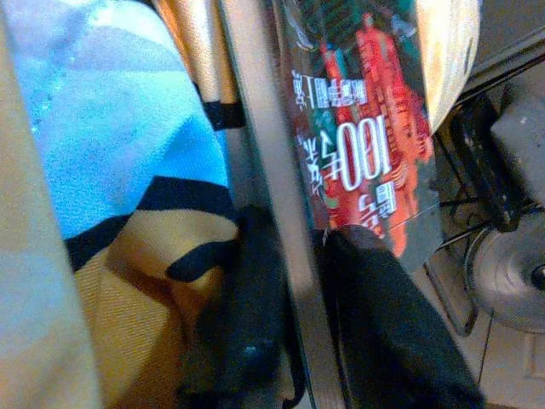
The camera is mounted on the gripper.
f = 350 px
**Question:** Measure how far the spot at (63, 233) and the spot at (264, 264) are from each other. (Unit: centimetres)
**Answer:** ~3.9 centimeters.

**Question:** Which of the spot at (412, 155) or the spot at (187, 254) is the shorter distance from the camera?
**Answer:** The spot at (187, 254).

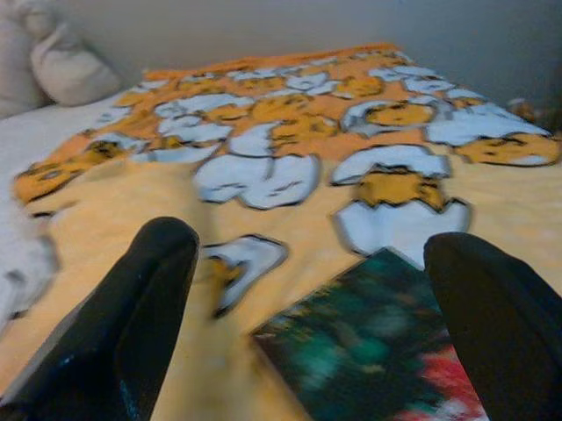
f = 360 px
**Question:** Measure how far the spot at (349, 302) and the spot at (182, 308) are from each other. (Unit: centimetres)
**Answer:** ~18.8 centimeters.

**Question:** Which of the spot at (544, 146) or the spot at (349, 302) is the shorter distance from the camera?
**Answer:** The spot at (349, 302).

